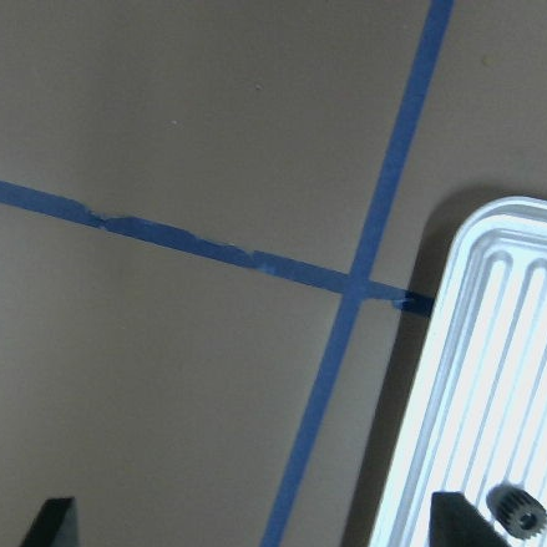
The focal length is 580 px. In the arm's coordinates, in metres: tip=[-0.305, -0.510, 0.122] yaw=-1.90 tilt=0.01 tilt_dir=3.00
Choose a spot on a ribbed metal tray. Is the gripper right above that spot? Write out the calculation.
Ribbed metal tray: pixel (505, 408)
Spot straight below the gripper: (230, 383)
Error right in the image ≈ 0.135 m
Error up in the image ≈ -0.016 m
Image right, in the arm's axes = (cos(yaw), sin(yaw)) = (cos(-1.90), sin(-1.90)) = (-0.323, -0.946)
Image up, in the arm's axes = (-sin(yaw), cos(yaw)) = (0.946, -0.323)
Move = error right · image right + error up · image up = 0.135 · (-0.323, -0.946) + (-0.016) · (0.946, -0.323) = (-0.059, -0.123) m
Goal = tip + move = (-0.305, -0.510) + (-0.059, -0.123) = (-0.364, -0.633) m
Length of the move = √((-0.059)² + (-0.123)²) = 0.136 m
Lined up (within 0.02 m)? 0.136 ≥ 0.02, so no
